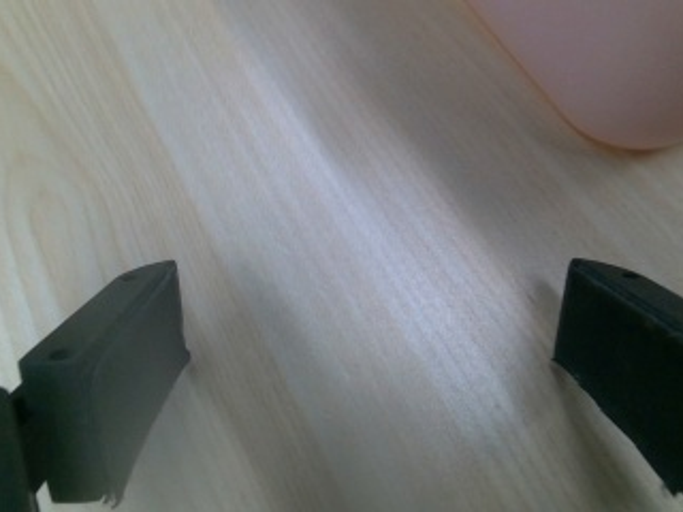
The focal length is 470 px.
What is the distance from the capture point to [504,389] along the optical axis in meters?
0.100

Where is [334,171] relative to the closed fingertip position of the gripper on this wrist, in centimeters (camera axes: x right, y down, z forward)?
(-0.7, -2.8, 0.5)

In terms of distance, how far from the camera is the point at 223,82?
0.417 feet

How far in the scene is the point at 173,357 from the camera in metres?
0.090

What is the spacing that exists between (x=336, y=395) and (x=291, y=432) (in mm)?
12

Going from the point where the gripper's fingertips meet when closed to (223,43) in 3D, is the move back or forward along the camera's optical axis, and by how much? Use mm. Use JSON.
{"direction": "forward", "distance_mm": 19}

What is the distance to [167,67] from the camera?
12.9cm

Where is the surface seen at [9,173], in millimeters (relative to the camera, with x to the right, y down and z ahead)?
(-89, -22, 120)

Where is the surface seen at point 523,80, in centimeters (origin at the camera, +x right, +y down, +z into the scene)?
(4.8, -4.6, 12.3)

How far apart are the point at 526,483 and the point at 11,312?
12.2 cm

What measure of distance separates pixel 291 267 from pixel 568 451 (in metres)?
0.070

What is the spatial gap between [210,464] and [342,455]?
0.092 ft

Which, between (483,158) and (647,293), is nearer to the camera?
(647,293)

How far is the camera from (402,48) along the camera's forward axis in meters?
0.128

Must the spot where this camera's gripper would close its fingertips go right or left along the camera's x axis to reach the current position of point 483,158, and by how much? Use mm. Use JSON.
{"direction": "right", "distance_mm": 30}

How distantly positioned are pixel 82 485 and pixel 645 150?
0.135 meters

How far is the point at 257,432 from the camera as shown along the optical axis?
0.099 metres

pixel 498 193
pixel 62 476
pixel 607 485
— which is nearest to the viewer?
pixel 62 476

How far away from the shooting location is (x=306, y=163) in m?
0.118

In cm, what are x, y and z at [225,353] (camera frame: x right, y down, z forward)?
(-2.6, 2.2, 10.4)

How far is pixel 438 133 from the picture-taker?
0.392 ft

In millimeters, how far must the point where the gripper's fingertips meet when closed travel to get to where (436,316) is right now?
19

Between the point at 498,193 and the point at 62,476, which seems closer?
the point at 62,476

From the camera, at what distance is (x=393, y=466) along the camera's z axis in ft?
0.314

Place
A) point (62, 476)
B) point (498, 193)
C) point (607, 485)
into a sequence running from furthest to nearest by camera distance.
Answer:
point (498, 193) > point (607, 485) > point (62, 476)
